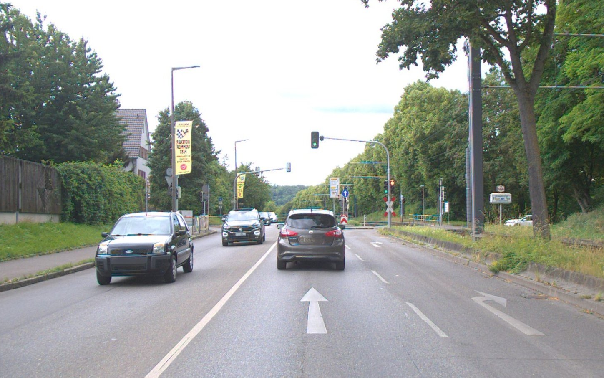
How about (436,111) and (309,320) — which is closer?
(309,320)

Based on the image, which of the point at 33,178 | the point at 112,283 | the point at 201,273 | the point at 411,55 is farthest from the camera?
the point at 33,178

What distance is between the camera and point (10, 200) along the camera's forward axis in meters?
26.3

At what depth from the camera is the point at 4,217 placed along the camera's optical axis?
85.5ft

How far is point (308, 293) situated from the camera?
12.2 meters

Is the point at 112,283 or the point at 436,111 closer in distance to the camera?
the point at 112,283

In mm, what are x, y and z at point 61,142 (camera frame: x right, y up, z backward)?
(-13159, 2441, -37459)

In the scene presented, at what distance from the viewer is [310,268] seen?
57.1 feet

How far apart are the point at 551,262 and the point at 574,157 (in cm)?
3426

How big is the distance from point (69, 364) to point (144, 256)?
817 centimetres

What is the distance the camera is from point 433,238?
90.0 ft

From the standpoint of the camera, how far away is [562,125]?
40.5 meters

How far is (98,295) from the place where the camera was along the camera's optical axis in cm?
1296

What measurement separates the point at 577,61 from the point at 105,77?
1060 inches

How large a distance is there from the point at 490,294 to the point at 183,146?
1491 inches

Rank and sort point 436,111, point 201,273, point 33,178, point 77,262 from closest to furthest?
point 201,273, point 77,262, point 33,178, point 436,111

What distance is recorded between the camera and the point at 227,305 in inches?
421

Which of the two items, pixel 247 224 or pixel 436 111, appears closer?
pixel 247 224

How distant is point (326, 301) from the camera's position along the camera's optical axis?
434 inches

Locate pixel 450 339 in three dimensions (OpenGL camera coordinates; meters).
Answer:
(1.72, -1.66, -7.72)

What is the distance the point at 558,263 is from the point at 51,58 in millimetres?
31471

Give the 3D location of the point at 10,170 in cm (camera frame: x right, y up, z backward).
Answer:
(-1122, 69, -2632)

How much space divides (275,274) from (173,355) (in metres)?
8.97
